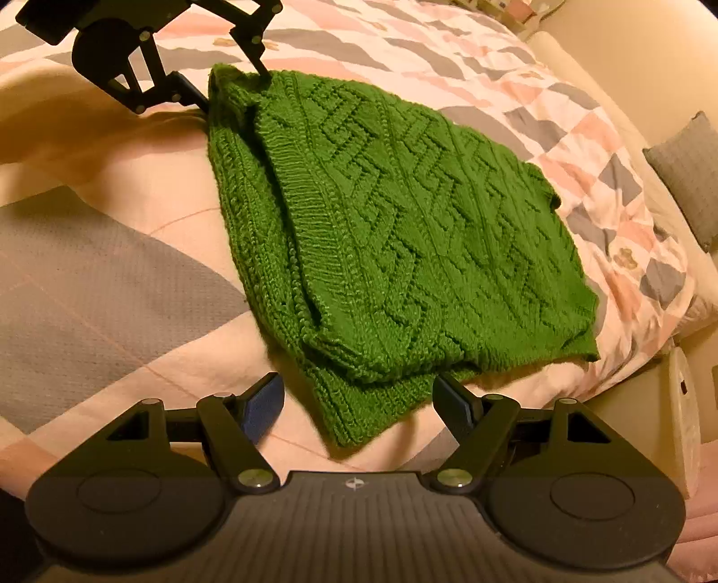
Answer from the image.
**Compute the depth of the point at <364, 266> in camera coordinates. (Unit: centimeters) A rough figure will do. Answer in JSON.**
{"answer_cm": 18}

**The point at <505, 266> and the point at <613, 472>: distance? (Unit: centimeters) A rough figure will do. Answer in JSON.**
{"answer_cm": 24}

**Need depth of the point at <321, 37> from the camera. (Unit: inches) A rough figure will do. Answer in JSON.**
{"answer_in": 15}

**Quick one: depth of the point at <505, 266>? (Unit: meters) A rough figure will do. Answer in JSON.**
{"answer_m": 0.27}

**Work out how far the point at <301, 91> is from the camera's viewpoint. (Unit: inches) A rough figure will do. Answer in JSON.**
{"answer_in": 9}

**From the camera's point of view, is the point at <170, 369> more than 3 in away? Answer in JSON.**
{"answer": true}

